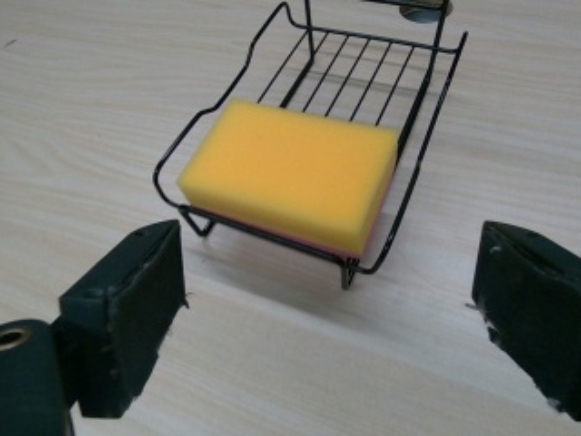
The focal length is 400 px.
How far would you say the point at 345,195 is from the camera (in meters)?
0.20

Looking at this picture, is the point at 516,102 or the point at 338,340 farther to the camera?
the point at 516,102

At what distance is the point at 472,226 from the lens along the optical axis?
25.1 cm

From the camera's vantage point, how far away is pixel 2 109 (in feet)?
1.27

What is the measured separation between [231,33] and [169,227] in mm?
361

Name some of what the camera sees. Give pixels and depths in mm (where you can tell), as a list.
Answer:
- yellow sponge [296,173]: 213 mm
- black wire basket [407,115]

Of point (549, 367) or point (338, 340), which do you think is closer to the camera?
point (549, 367)

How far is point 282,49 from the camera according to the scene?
36.9 cm

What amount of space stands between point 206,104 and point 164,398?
236 mm

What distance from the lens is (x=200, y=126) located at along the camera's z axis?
1.093 ft

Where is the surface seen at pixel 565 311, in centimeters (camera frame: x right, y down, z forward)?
(4.7, 1.6, 6.6)

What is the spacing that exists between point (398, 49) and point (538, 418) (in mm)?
292

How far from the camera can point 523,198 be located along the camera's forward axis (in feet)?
0.84

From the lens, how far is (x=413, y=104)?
312mm

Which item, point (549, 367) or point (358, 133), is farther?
point (358, 133)

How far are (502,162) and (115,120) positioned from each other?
31.9 cm

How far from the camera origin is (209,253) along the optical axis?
0.27 m

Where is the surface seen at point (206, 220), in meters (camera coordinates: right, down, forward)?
(-0.060, 0.002, 0.283)
